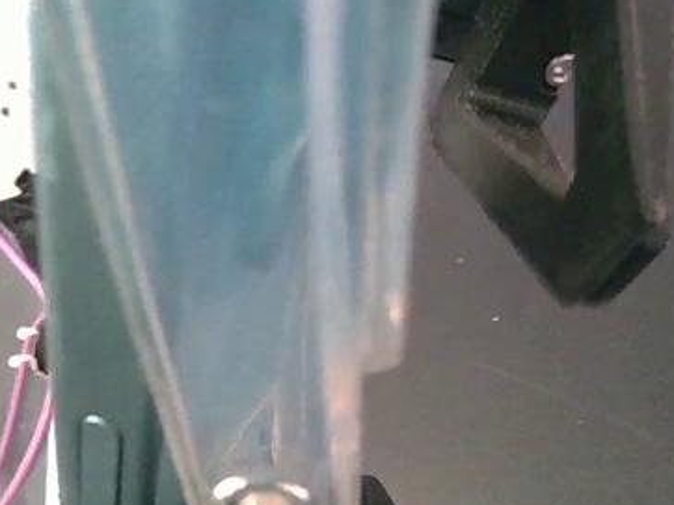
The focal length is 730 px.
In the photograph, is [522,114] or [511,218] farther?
[522,114]

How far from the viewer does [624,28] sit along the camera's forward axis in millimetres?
102

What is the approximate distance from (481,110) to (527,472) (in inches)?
10.18

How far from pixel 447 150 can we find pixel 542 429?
257 millimetres

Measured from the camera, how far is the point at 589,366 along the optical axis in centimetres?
38.0

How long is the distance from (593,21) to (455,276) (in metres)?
0.34

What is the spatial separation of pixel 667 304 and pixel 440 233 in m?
0.14

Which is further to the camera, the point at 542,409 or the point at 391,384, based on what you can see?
the point at 391,384

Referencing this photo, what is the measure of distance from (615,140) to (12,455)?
50.8cm

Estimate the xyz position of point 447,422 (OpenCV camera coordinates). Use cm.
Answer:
(5.8, 9.0, 39.1)

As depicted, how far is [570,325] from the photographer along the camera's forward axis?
0.40 meters

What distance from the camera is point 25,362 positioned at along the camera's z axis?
552 mm

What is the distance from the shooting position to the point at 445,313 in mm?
436

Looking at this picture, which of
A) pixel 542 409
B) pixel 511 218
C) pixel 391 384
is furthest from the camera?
pixel 391 384

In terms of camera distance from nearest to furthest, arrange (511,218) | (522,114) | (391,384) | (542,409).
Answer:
1. (511,218)
2. (522,114)
3. (542,409)
4. (391,384)

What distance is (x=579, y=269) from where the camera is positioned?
0.10 m

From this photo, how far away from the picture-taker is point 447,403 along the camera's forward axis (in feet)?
1.30

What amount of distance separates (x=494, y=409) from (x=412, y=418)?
0.04 metres

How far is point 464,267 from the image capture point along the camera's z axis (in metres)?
0.45

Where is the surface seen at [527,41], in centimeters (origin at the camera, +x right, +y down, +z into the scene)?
(3.5, -3.8, 13.7)

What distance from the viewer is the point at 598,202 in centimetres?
10.1

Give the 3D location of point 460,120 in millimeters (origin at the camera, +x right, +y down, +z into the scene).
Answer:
(24, -26, 147)
